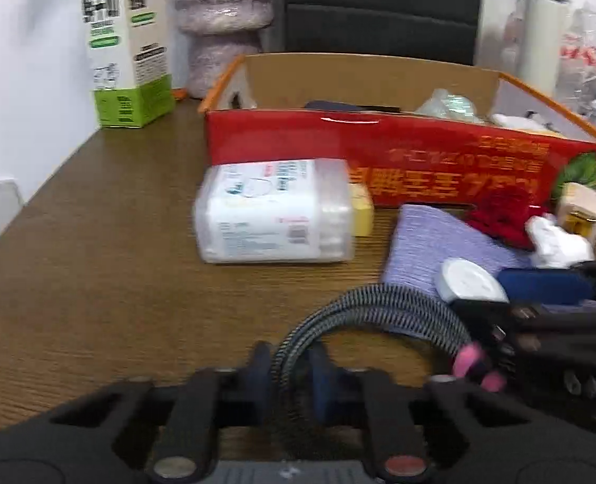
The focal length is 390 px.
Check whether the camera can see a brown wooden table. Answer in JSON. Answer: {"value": true}
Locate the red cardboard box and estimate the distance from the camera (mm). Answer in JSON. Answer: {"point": [401, 156], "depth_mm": 246}
